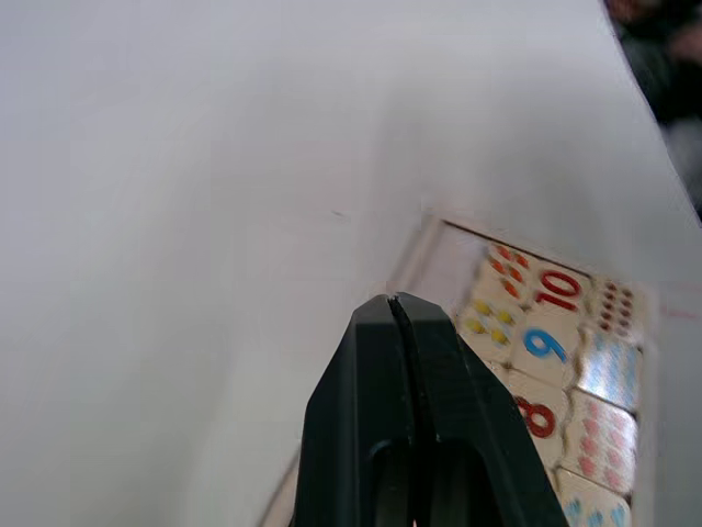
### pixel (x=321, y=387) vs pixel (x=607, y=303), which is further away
Seen from the camera, of pixel (x=321, y=387) and pixel (x=607, y=303) the further one is pixel (x=607, y=303).

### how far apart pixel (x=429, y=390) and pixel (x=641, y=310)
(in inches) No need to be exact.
A straight line from pixel (x=429, y=390) to pixel (x=641, y=310) would be 8 inches long.

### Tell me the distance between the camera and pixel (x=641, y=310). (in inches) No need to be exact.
The camera depth at pixel (x=641, y=310) is 9 inches.

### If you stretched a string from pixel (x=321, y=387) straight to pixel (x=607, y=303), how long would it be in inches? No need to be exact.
The direct distance between pixel (x=321, y=387) and pixel (x=607, y=303) works out to 8 inches.

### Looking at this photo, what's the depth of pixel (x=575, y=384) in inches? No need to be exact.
The estimated depth of pixel (x=575, y=384) from the camera is 8 inches.

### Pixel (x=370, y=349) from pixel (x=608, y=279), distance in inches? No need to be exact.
The Euclidean distance from pixel (x=370, y=349) to pixel (x=608, y=279) measures 8 inches.

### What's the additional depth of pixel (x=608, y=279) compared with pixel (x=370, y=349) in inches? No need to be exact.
The depth of pixel (x=608, y=279) exceeds that of pixel (x=370, y=349) by 6 inches.

